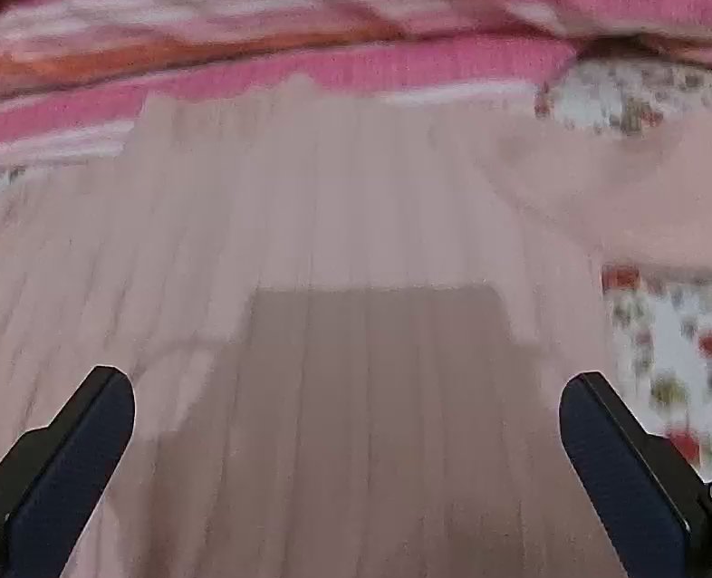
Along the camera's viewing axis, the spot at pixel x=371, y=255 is 0.26 meters out.
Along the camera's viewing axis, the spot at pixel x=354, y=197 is 0.30 meters out.
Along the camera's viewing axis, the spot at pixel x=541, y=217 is 0.27 meters out.
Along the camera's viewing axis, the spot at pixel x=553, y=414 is 0.18 meters out.
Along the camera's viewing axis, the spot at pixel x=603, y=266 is 0.24 meters out.
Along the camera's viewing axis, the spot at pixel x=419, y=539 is 0.16 meters out.
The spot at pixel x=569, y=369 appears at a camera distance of 0.20 meters.
